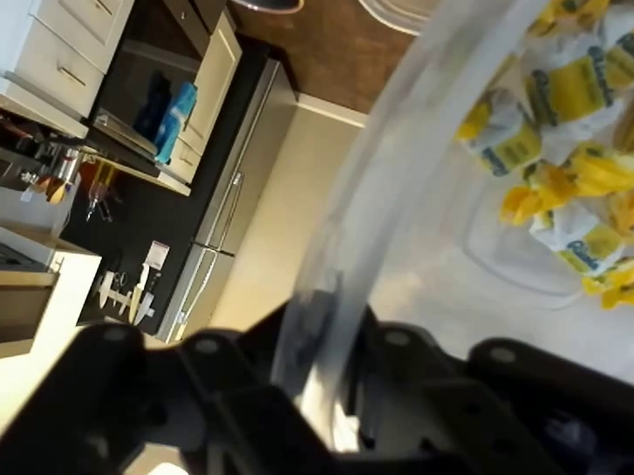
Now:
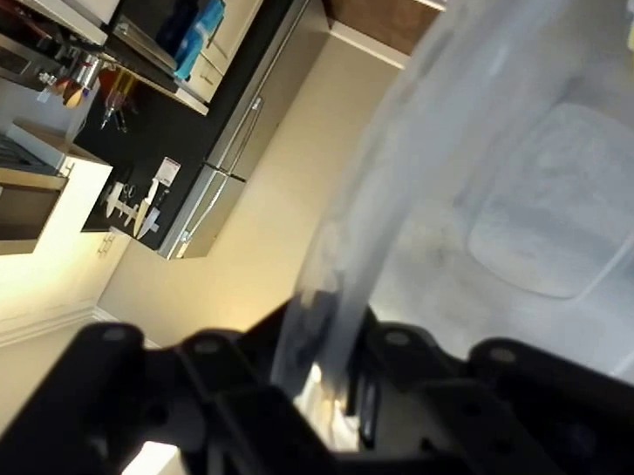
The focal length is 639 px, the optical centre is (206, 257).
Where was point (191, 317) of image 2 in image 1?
hidden
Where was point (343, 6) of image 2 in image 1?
[307, 79]
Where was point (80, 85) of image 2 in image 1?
[62, 181]
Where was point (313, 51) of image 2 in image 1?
[284, 124]
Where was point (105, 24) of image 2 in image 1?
[84, 118]
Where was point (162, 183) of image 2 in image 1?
[153, 267]
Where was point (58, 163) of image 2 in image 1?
[48, 259]
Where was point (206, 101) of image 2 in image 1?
[187, 182]
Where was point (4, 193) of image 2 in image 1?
out of view
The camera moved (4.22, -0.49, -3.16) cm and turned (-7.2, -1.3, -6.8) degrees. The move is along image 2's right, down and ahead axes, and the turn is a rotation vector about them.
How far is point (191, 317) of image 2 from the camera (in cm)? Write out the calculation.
Match in image 1: hidden, so can't triangulate
Depth by eye ≈ 369.2 cm
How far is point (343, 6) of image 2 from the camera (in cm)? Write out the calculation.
Match in image 1: (307, 79)
Lens distortion: small
With the camera's turn undone = (307, 79) rotated by (7.2, 1.3, 6.8) degrees = (353, 3)
Disparity in x = 353 - 343 = 10 px
Pixels from centre = 353 - 206 = 147 px
Depth = (focal length * move right - pixels from centre * move ahead) / disparity = (639 * 4.22 - 147 * (-3.16)) / 10 = (2696.58 - (-464.52)) / 10 = 3161.1 / 10 = 316.1 cm
